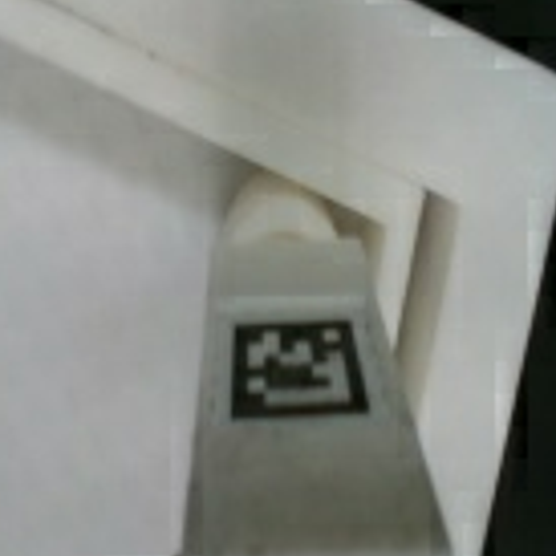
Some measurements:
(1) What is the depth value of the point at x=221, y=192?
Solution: 16.6 centimetres
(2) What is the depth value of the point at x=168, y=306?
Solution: 17.0 centimetres
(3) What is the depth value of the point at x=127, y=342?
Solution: 17.2 centimetres
